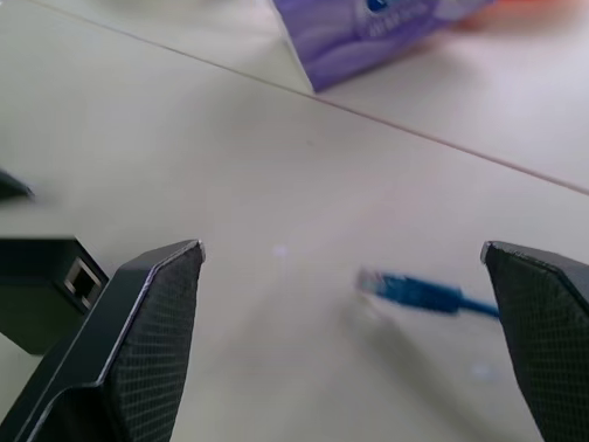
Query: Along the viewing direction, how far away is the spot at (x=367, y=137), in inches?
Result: 10.0 inches
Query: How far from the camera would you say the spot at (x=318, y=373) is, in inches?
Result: 6.3 inches
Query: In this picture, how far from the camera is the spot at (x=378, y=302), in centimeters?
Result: 17.6 centimeters
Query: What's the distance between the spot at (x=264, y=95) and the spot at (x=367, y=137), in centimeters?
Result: 8.7 centimeters
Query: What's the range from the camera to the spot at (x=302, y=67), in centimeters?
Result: 27.7 centimeters
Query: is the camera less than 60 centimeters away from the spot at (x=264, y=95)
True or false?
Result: true
